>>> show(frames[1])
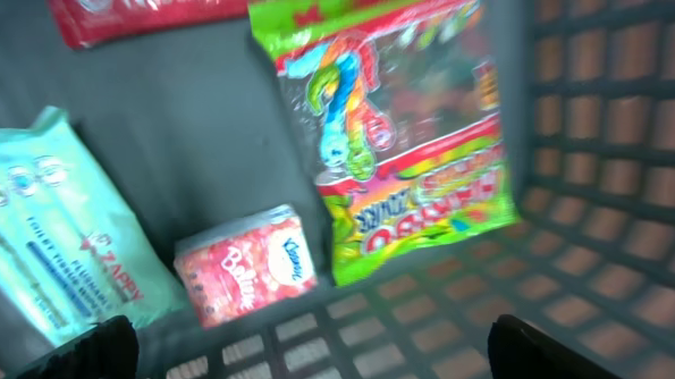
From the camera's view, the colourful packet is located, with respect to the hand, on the left.
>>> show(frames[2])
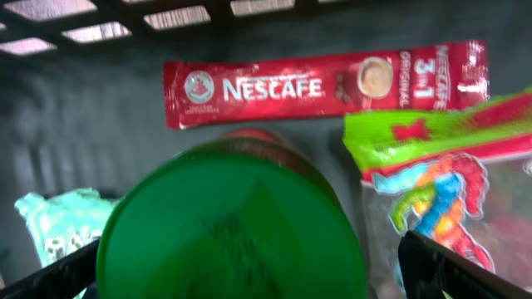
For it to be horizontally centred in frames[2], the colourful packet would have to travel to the left.
